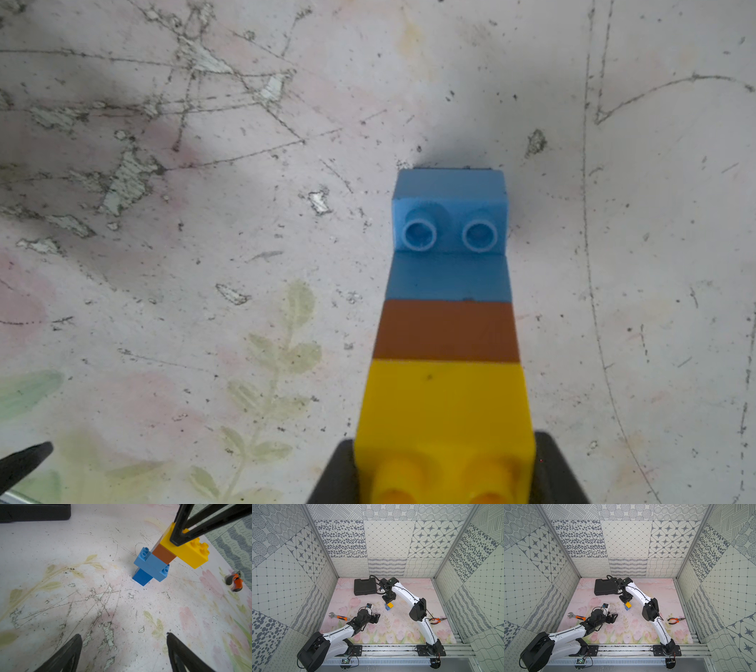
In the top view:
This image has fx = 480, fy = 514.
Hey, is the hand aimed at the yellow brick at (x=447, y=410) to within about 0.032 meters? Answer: Yes.
